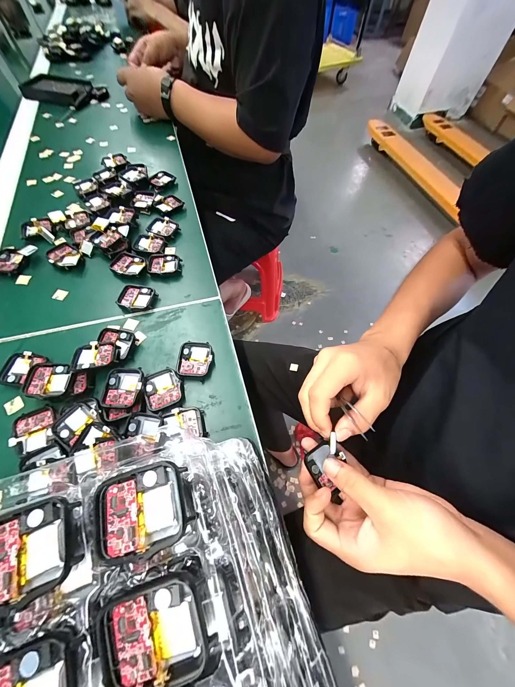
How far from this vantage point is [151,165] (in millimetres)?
491

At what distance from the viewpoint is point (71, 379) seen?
0.886 feet

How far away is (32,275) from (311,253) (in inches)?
54.98

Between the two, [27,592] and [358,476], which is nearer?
[27,592]

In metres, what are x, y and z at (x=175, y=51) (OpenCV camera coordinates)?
(-0.198, -0.707, 0.605)

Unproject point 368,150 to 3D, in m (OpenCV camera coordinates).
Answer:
(0.924, -1.603, 2.074)

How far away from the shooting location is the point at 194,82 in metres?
0.559

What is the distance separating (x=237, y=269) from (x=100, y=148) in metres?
0.392

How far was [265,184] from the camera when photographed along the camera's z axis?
60.2cm

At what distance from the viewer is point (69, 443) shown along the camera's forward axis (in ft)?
0.778

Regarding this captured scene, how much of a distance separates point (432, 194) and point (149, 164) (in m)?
2.350

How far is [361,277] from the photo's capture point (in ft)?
5.250

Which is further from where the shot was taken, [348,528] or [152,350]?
[152,350]

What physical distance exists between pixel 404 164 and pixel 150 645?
114.05 inches

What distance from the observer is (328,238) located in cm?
152.2

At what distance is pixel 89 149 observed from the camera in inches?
19.85

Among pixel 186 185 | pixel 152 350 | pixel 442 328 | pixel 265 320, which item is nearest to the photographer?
pixel 152 350

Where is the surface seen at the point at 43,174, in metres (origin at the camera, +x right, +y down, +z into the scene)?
(-0.390, -0.308, 0.457)

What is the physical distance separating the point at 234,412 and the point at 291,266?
134.3 centimetres

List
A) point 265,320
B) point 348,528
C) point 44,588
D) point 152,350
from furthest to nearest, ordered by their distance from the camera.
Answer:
point 265,320, point 152,350, point 348,528, point 44,588

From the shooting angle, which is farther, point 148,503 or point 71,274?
point 71,274

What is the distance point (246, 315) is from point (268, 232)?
53.8cm

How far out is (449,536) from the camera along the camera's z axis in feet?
0.602
